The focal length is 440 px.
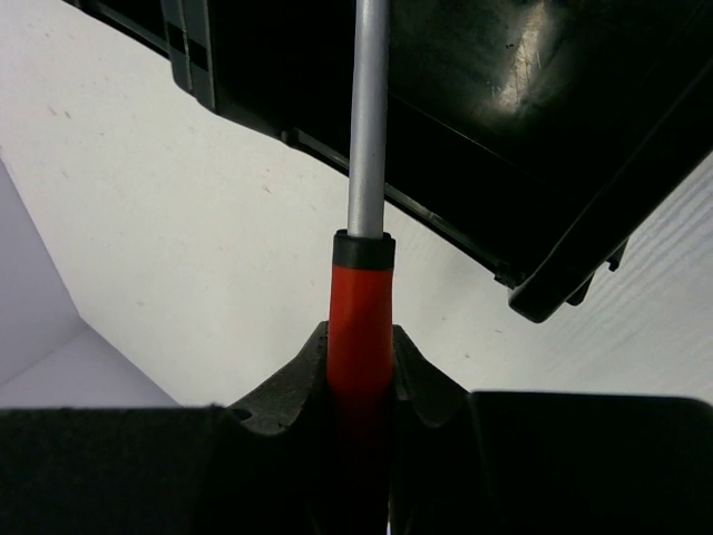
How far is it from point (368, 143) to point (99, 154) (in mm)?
375

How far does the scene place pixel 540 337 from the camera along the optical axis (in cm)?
21.3

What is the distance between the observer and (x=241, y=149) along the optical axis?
0.866 feet

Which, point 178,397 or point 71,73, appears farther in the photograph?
point 178,397

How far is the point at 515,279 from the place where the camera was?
0.459 ft

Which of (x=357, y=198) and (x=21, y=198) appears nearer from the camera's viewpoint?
(x=357, y=198)

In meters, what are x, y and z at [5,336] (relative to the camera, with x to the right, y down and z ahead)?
(-0.601, 0.110, 0.729)

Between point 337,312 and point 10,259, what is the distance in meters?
0.760

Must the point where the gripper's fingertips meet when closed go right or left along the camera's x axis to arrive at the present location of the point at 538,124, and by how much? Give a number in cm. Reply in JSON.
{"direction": "right", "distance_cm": 6.4}

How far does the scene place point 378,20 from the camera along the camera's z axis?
9.8 cm

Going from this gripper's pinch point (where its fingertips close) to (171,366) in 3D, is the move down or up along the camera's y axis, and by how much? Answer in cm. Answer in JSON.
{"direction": "down", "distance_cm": 12.1}

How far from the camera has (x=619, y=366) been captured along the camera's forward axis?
195mm

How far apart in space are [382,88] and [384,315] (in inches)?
2.03

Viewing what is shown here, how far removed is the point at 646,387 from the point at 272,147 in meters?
0.222

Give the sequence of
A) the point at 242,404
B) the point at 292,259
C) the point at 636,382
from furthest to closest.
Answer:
the point at 292,259
the point at 636,382
the point at 242,404

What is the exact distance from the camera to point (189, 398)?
707mm

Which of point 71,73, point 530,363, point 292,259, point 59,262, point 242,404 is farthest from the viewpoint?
point 59,262

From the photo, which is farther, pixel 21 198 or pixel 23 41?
pixel 21 198

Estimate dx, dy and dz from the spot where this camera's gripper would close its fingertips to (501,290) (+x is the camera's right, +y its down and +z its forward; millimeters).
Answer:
(69, -14, 61)

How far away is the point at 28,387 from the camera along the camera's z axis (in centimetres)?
79.4

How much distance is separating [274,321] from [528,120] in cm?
27.0

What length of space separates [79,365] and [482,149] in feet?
3.027

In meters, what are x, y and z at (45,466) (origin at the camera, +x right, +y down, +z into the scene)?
(-0.023, 0.014, 0.031)

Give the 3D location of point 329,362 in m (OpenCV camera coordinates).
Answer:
(-0.008, 0.022, 0.103)

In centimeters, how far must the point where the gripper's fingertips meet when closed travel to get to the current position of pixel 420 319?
11.6

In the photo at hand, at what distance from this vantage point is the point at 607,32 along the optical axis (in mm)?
126

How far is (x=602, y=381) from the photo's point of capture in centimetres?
20.6
